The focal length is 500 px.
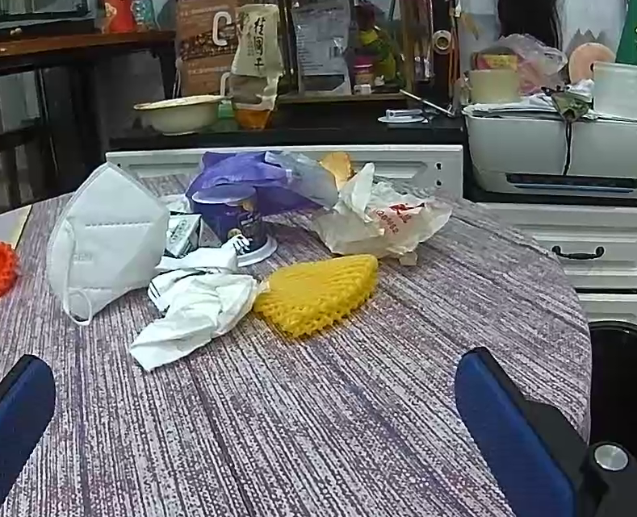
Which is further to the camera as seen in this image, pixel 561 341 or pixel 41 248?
pixel 41 248

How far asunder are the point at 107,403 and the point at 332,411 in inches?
5.29

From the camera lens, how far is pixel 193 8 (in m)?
1.124

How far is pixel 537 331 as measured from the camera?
0.324m

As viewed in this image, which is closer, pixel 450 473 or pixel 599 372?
pixel 450 473

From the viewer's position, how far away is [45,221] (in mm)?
613

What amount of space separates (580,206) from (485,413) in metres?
0.876

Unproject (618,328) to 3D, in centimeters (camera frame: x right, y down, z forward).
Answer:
(41.3, 10.3, 58.7)

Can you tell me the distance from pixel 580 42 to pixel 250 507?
1280 millimetres

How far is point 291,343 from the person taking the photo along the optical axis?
33.5cm

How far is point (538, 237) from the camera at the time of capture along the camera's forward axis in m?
0.884

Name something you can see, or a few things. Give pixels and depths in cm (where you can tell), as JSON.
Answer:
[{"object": "crumpled white wrapper", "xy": [380, 218], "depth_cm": 40.5}, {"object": "white face mask", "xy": [104, 239], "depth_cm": 36.3}, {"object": "purple bag", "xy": [255, 178], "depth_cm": 43.8}, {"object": "round table", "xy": [255, 481], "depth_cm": 22.2}, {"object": "yellow foam net", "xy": [320, 291]}]

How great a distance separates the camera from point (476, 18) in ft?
3.516

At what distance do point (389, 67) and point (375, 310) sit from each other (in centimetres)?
89.6

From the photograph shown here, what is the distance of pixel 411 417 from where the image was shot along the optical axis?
0.855ft

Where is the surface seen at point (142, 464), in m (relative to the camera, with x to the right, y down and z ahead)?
(-0.087, 0.109, 0.230)

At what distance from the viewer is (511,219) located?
88.5 centimetres

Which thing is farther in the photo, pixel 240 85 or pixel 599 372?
pixel 240 85
